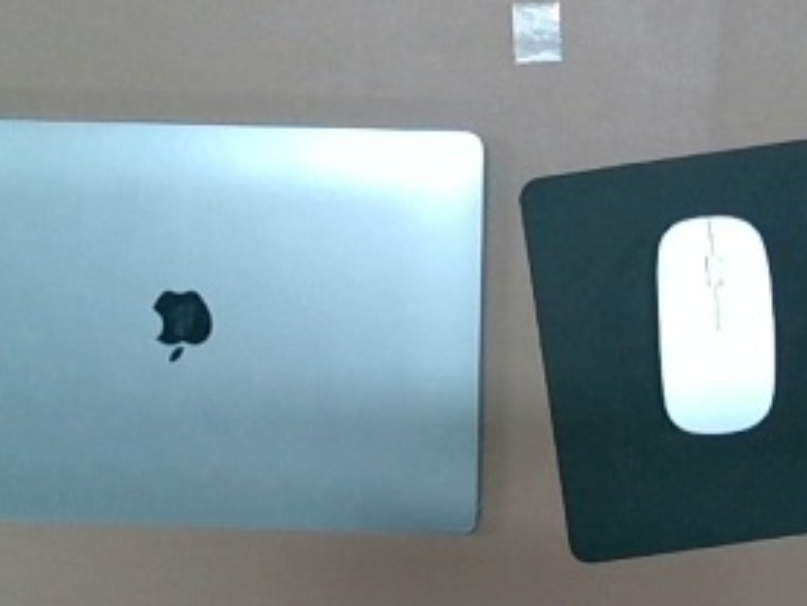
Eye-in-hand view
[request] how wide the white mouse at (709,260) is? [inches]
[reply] Around 2.3 in.
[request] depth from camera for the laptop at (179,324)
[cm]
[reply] Around 58.4 cm.
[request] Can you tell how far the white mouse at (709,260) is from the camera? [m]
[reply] Around 0.585 m.
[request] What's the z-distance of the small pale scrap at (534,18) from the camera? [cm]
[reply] Around 57.3 cm.
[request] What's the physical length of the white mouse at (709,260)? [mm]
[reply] Around 113 mm.
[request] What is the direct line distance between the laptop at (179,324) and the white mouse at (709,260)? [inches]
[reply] Around 10.9 in.
